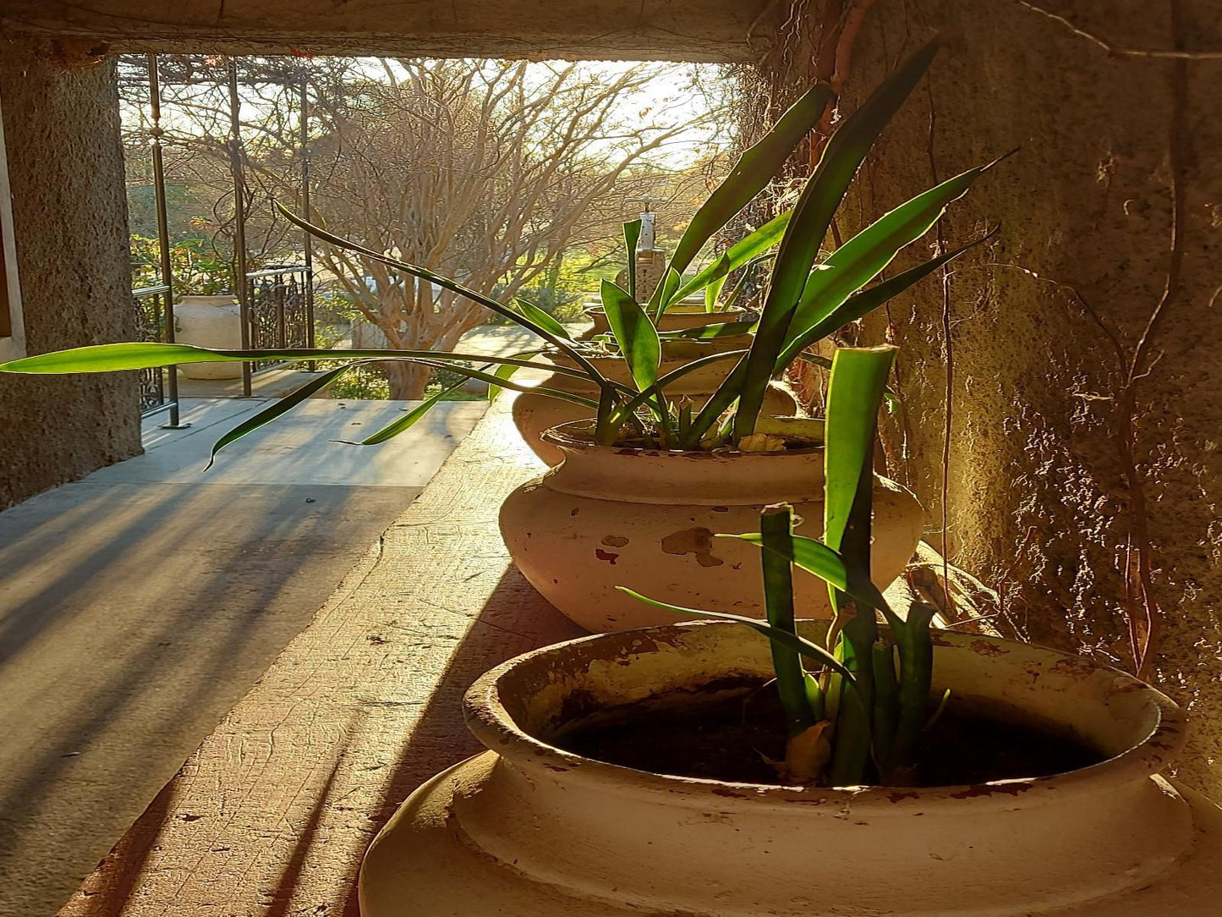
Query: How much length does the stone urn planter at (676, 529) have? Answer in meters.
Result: 0.428
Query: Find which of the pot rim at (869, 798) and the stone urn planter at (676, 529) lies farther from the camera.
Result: stone urn planter
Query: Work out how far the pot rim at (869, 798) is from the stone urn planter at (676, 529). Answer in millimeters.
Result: 769
